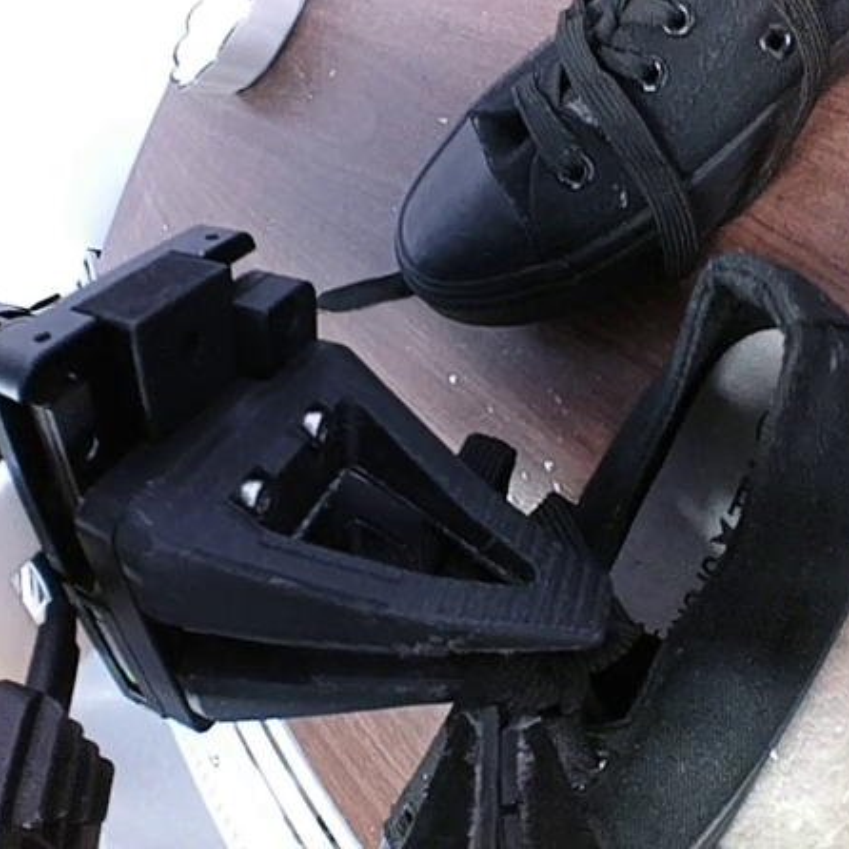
In the pointing direction, the distance still to close between the jaws and the shoe at pixel column 743, row 507 is 28mm.
To center on the shoe at pixel column 743, row 507, the arm must translate right.
Seen from the wrist camera, the shoe at pixel column 743, row 507 sits off the gripper axis vertically, at 24mm up.
